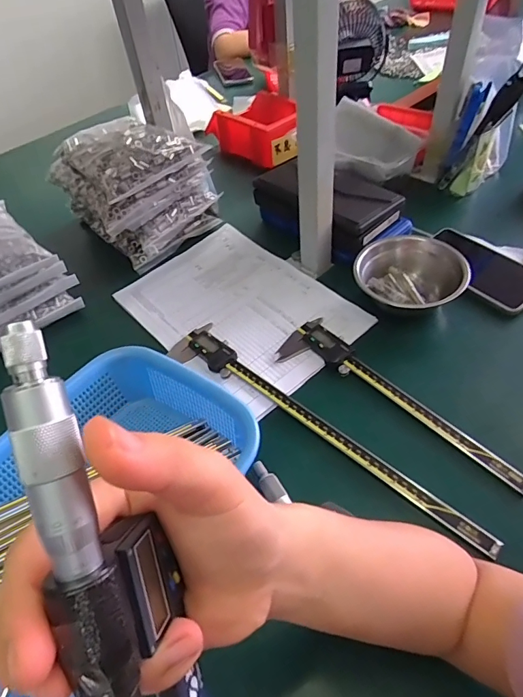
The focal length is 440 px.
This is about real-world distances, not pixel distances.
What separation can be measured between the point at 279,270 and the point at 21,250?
323 mm

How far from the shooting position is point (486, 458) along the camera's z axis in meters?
0.40

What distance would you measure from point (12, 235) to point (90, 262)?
20.2 cm

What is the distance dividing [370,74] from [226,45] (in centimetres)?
47.5

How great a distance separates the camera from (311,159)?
476 millimetres

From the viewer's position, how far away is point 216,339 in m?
0.53

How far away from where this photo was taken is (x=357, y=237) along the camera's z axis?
1.815 ft

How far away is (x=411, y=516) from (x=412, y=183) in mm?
575

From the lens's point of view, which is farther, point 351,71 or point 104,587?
point 351,71

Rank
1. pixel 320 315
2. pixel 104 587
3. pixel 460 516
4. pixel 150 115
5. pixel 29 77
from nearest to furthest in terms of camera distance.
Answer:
pixel 104 587 → pixel 460 516 → pixel 320 315 → pixel 150 115 → pixel 29 77

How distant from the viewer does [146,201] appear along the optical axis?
23.26 inches

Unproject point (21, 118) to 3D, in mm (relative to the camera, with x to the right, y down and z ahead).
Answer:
(-577, -552, 1057)

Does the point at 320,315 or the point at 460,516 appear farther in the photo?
the point at 320,315

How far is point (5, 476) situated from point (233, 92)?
3.300 ft

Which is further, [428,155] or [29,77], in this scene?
[29,77]

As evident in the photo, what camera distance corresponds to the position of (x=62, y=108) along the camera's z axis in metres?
1.06

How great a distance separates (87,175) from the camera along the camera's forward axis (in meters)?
0.60

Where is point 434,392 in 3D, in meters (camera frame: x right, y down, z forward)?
(0.210, 0.053, 0.535)

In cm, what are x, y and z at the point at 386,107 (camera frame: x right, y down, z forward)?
(22.8, -43.9, 80.1)

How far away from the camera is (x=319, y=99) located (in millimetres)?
428

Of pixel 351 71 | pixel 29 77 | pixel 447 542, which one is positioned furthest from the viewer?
pixel 29 77

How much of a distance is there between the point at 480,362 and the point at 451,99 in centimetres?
38.2

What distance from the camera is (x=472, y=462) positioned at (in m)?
0.41
